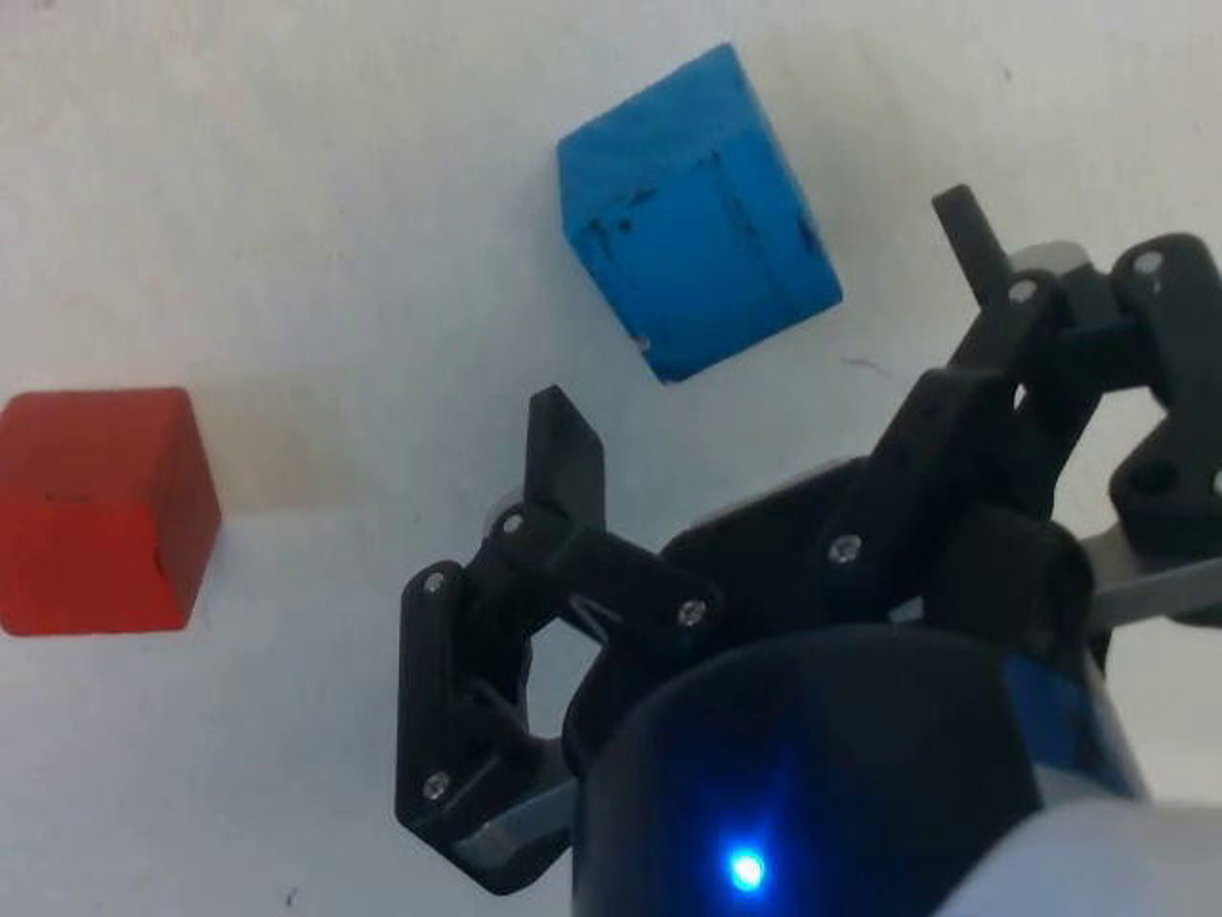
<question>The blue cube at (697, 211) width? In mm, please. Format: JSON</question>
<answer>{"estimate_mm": 49}</answer>
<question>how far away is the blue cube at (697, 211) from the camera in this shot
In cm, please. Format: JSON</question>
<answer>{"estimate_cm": 25.2}</answer>
